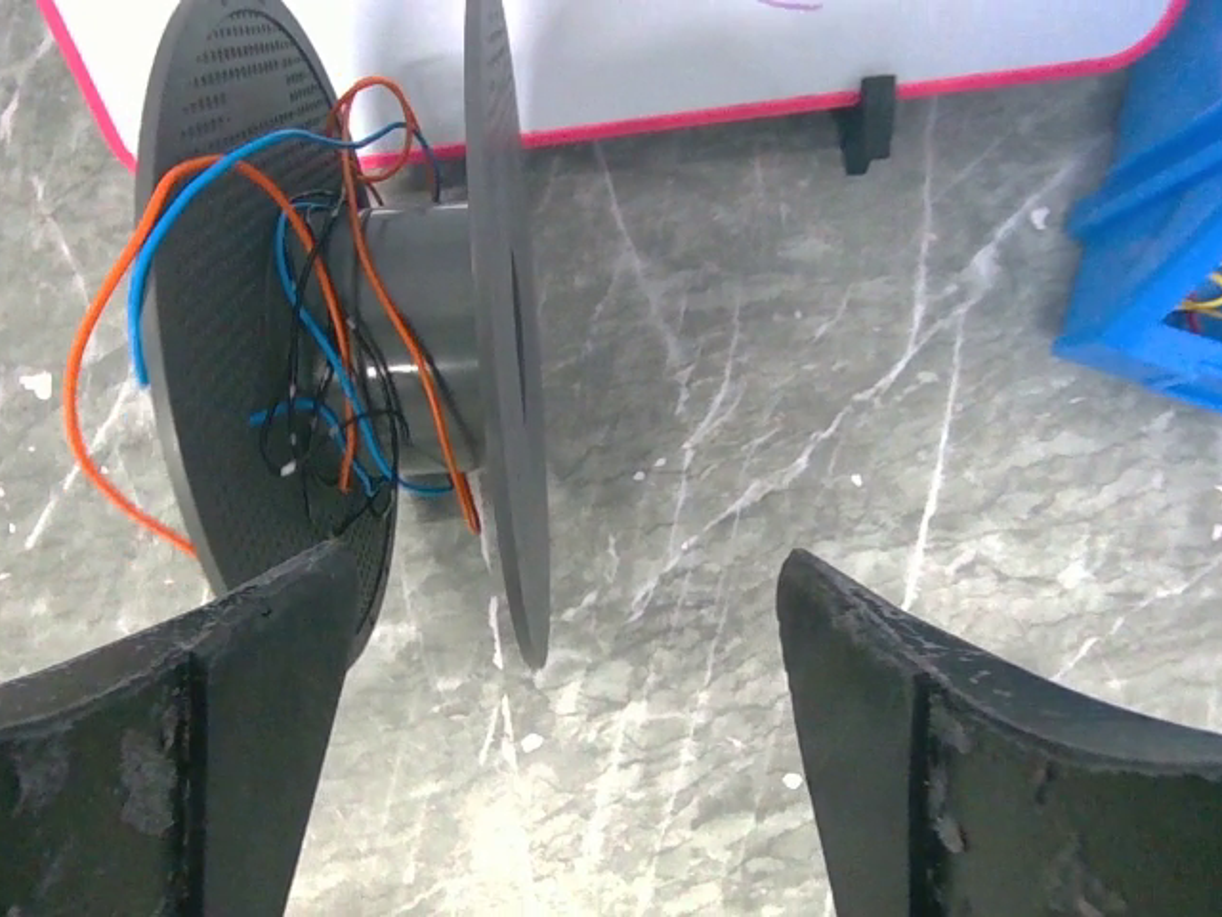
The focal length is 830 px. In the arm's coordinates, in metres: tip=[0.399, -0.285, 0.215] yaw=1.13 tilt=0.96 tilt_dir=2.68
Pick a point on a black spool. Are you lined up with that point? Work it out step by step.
Black spool: pixel (432, 306)
Where the gripper would land if it went straight down: (568, 540)
Offset right in the image: about -0.038 m
Offset up in the image: about 0.064 m
Image right, in the arm's axes = (cos(yaw), sin(yaw)) = (cos(1.13), sin(1.13)) = (0.427, 0.904)
Image up, in the arm's axes = (-sin(yaw), cos(yaw)) = (-0.904, 0.427)
Move = offset right * image right + offset up * image up = -0.038 * (0.427, 0.904) + 0.064 * (-0.904, 0.427) = (-0.074, -0.007) m
New position = tip + move = (0.399, -0.285) + (-0.074, -0.007) = (0.325, -0.292) m
Distance to move = sqrt((-0.074)^2 + (-0.007)^2) = 0.074 m
Lined up (within 0.02 m)? 0.074 >= 0.02, so no
